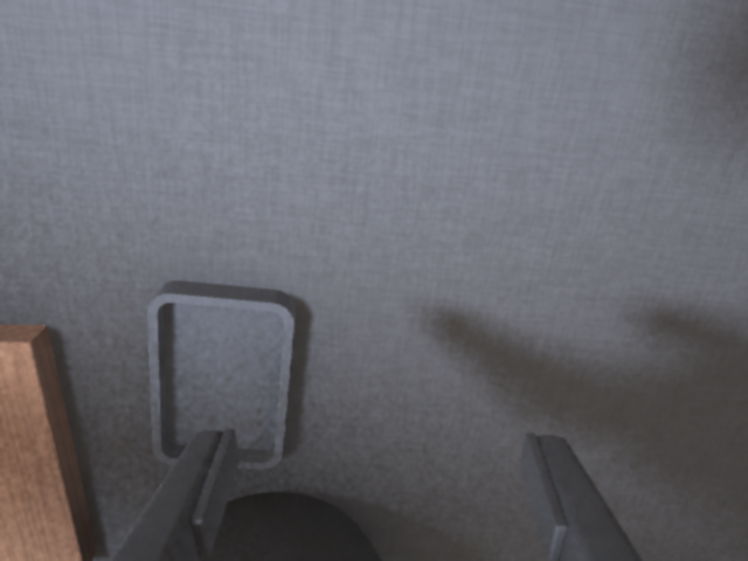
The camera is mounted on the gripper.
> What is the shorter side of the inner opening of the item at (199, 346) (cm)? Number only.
5.0
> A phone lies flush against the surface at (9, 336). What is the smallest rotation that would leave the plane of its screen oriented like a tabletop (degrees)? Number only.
89
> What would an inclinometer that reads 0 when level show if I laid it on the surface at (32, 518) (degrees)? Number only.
0
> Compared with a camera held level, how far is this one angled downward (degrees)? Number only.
65
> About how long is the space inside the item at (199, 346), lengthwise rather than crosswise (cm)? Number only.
7.9
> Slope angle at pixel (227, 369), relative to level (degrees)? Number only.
0
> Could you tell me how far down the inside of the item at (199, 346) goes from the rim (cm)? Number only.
0.9
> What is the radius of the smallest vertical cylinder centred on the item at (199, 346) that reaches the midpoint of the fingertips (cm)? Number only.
8.1
